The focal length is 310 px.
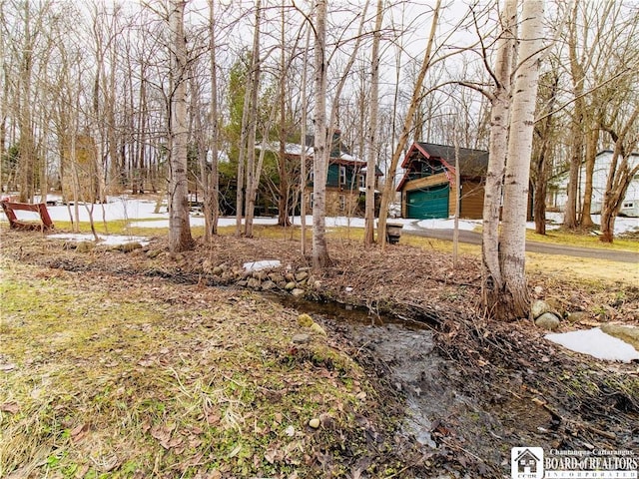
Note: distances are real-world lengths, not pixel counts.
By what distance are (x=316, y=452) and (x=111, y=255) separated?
7.73 m

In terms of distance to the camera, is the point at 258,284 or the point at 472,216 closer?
the point at 258,284

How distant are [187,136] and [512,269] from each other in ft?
23.5

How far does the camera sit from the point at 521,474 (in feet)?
6.72

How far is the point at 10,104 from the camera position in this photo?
1114cm

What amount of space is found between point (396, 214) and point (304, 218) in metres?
18.9

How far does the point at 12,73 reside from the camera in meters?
11.8

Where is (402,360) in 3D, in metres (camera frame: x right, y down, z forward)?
(0.94, 1.37, 3.49)

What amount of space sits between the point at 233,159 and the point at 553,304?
15.2 meters

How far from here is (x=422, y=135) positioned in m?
28.3

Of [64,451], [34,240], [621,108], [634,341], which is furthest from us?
[621,108]

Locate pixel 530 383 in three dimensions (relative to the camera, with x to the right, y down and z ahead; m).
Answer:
(2.07, 1.42, 3.03)

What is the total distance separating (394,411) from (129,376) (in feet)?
7.07

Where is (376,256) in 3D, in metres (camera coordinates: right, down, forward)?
(1.41, 0.43, 7.57)

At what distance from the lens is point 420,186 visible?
22.9 m

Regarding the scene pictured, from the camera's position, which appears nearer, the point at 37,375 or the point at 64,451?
the point at 64,451

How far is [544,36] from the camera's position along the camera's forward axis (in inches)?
149

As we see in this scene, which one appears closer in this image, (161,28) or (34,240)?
(161,28)

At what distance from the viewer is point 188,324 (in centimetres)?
357

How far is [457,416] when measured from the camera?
259 cm

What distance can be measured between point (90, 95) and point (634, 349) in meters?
15.9

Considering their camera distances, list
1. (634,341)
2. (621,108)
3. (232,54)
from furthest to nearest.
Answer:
(621,108) → (232,54) → (634,341)

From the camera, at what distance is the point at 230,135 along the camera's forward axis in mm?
14516
